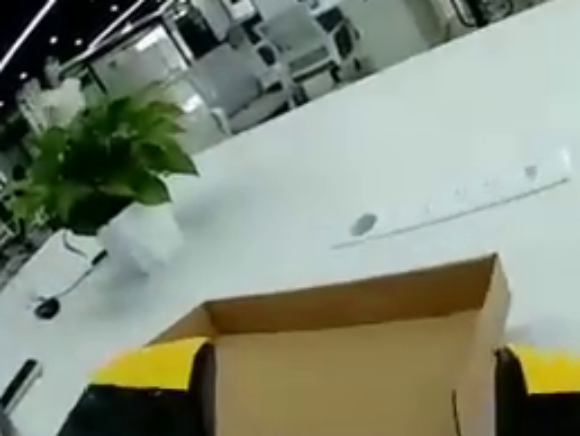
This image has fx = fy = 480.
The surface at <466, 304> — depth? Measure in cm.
About 32.9 centimetres.
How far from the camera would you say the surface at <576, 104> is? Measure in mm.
About 492 millimetres.
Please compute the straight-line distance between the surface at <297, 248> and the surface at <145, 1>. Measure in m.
About 5.306 metres.
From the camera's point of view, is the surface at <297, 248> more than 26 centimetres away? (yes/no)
Yes.
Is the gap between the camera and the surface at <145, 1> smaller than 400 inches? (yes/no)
Yes.
